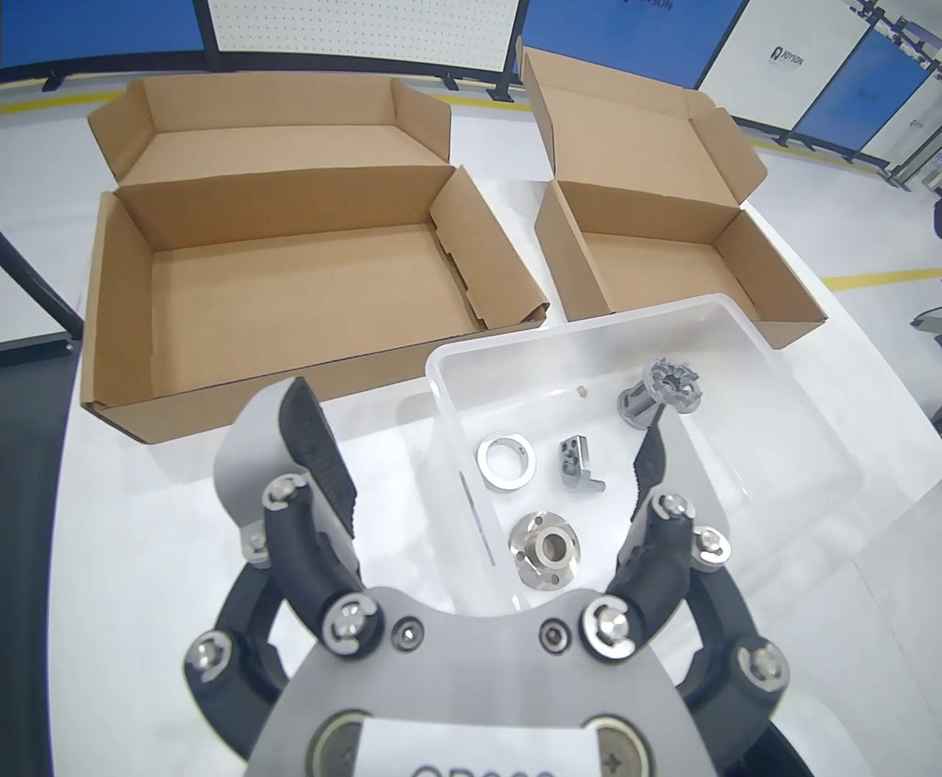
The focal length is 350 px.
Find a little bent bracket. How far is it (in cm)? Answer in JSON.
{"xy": [578, 464], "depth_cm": 29.0}
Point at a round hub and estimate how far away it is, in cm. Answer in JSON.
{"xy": [544, 548], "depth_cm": 26.3}
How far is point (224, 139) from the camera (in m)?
0.38
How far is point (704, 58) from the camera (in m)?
2.09
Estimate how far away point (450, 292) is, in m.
0.38
